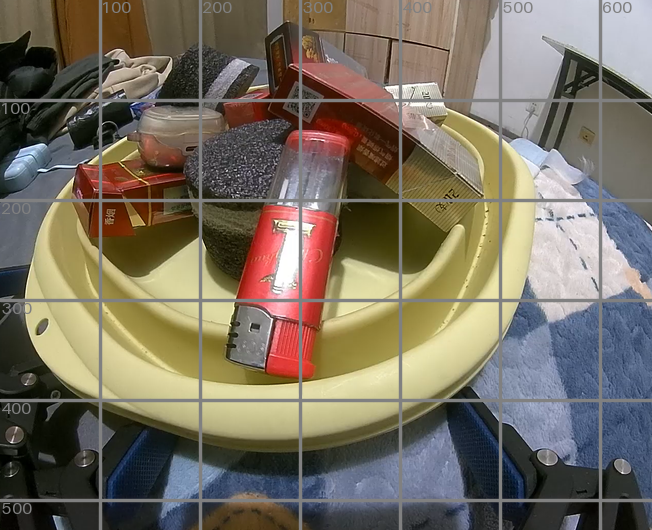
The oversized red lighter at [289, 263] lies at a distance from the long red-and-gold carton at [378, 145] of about 5.6 centimeters.
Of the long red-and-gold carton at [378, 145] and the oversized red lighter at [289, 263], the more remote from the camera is the long red-and-gold carton.
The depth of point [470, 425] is 8.0 centimeters.
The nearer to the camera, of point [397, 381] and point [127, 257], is point [397, 381].
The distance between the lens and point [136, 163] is 13.1 centimeters.
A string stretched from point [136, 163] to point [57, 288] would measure 7.9 centimeters.
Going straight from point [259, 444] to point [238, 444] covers 0.6 centimeters.
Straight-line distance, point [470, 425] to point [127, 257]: 15.3 centimeters.
